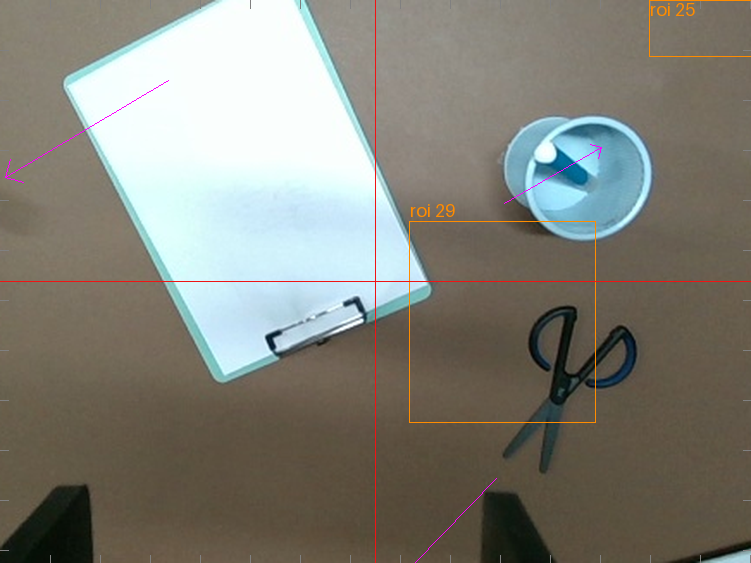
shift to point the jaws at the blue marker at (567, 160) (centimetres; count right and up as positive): [18.4, 9.8]
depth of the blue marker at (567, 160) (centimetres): 49.1
